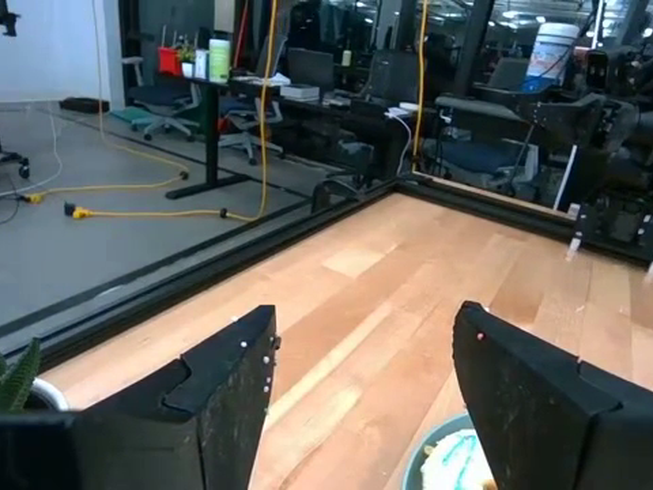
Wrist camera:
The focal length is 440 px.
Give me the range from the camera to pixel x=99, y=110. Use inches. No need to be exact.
169 inches
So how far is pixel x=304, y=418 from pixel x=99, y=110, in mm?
4788 millimetres
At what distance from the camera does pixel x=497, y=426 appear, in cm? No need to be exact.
9 centimetres
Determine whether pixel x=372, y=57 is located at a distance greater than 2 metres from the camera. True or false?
true
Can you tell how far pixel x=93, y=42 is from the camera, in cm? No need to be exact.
429 centimetres
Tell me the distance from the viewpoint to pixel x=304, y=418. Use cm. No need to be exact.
30 centimetres
